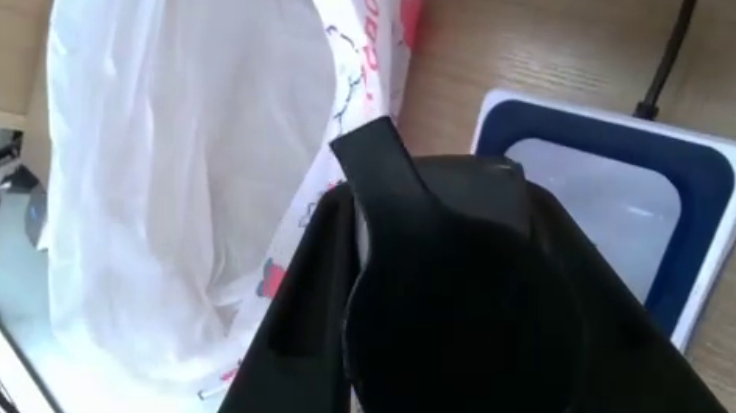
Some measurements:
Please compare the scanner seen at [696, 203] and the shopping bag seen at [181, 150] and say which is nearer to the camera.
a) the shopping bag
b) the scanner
b
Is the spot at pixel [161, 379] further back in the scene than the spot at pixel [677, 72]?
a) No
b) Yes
b
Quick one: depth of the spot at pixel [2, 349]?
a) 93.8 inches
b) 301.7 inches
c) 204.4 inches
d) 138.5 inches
a
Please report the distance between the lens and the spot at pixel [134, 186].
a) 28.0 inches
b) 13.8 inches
b
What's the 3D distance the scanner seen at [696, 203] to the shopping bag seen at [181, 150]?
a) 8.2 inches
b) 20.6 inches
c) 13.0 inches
c
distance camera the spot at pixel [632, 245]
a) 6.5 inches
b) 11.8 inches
a
